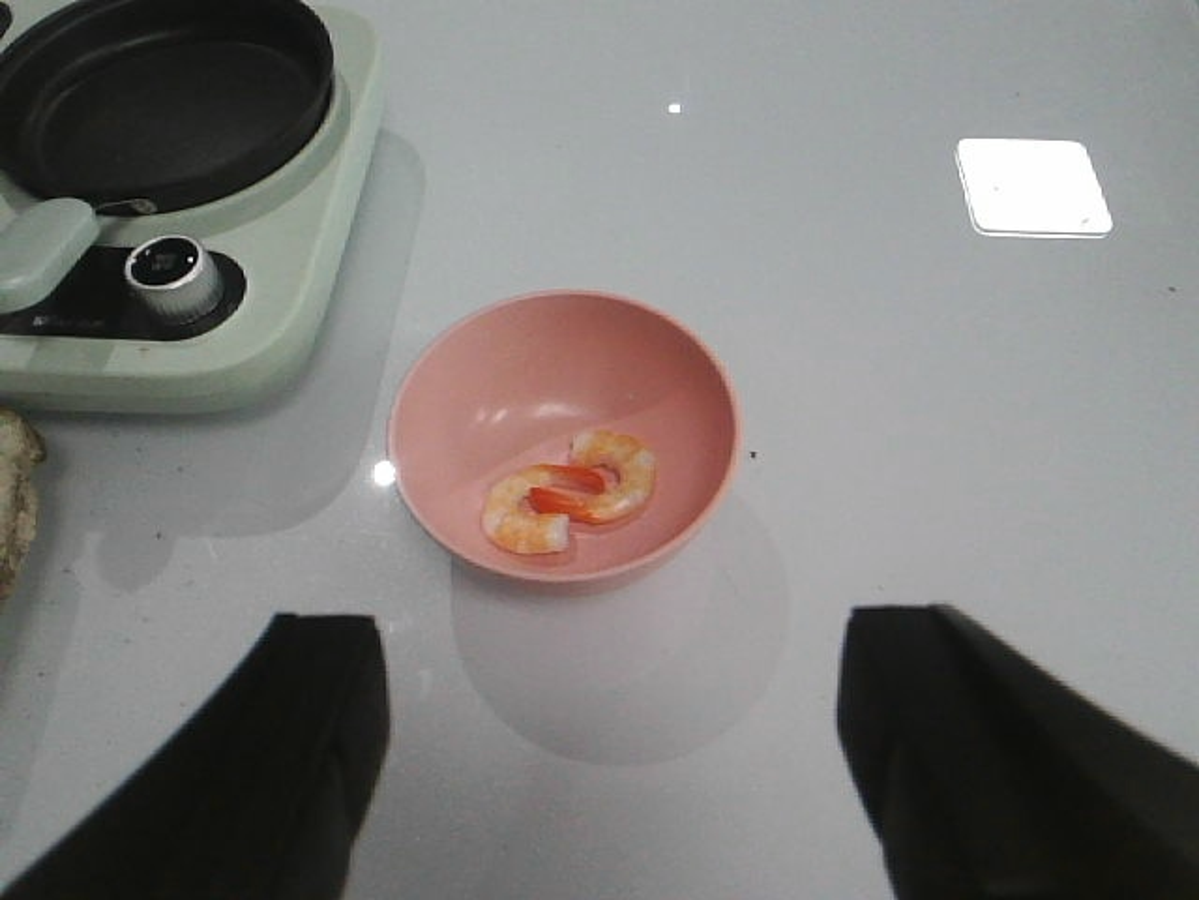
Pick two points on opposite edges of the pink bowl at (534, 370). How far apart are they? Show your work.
Physical size ≈ 13.3 cm
Edges: (398, 395), (728, 477)
Apparent size = √((728 - 398)² + (477 - 395)²) = 340 px
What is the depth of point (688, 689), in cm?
35.9
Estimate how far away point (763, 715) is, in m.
0.35
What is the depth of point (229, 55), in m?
0.49
